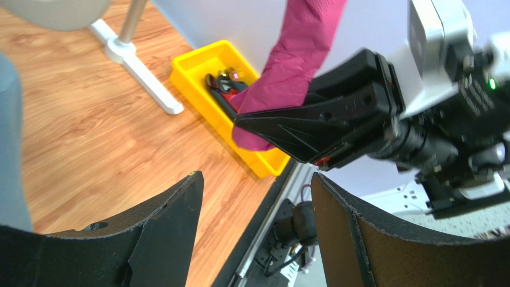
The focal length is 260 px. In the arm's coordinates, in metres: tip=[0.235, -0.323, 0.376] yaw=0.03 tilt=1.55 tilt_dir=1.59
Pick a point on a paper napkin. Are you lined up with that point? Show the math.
Paper napkin: at (287, 71)
Spot straight below the gripper: (109, 280)
Offset right in the picture ≈ 0.006 m
Offset up in the picture ≈ 0.078 m
Picture right, in the arm's axes = (cos(yaw), sin(yaw)) = (cos(0.03), sin(0.03)) = (1.000, 0.030)
Picture up, in the arm's axes = (-sin(yaw), cos(yaw)) = (-0.030, 1.000)
Move = offset right × picture right + offset up × picture up = 0.006 × (1.000, 0.030) + 0.078 × (-0.030, 1.000) = (0.004, 0.078) m
Goal = tip + move = (0.235, -0.323) + (0.004, 0.078) = (0.239, -0.245) m
Length of the move = √(0.004² + 0.078²) = 0.078 m
Lined up (within 0.02 m)? 0.078 ≥ 0.02, so no
